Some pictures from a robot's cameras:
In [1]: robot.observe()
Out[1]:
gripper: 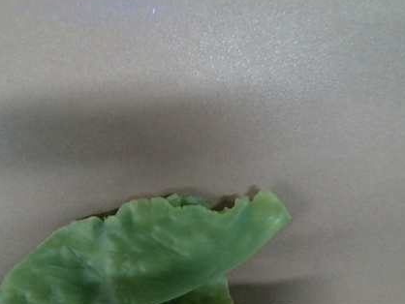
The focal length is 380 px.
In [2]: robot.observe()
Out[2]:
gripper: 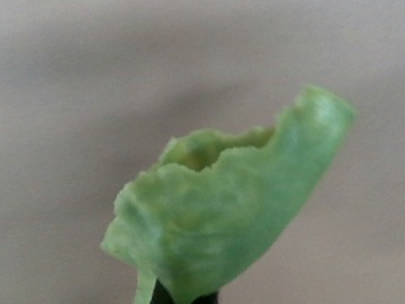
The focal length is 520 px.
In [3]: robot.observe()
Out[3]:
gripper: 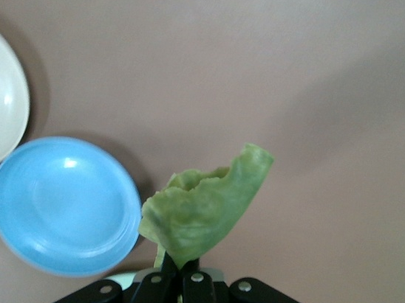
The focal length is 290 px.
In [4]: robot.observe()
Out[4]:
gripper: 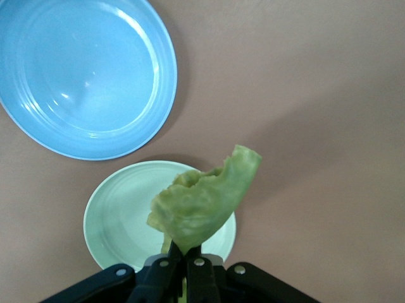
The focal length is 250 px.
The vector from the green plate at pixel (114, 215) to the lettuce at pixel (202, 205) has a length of 24 centimeters.
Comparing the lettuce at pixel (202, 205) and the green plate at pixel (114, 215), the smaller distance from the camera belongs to the lettuce.
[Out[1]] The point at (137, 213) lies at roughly 15 centimeters from the camera.
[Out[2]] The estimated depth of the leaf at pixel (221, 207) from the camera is 14 centimeters.
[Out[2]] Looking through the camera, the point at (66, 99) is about 28 centimeters away.
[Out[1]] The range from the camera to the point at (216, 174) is 16 centimeters.
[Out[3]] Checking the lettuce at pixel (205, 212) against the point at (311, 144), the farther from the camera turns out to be the point at (311, 144).
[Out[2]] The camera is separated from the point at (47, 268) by 32 centimeters.
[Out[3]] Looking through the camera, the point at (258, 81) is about 35 centimeters away.
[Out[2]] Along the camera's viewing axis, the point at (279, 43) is 26 centimeters out.
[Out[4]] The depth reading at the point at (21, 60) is 27 centimeters.
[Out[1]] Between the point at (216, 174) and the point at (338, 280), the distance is 7 centimeters.
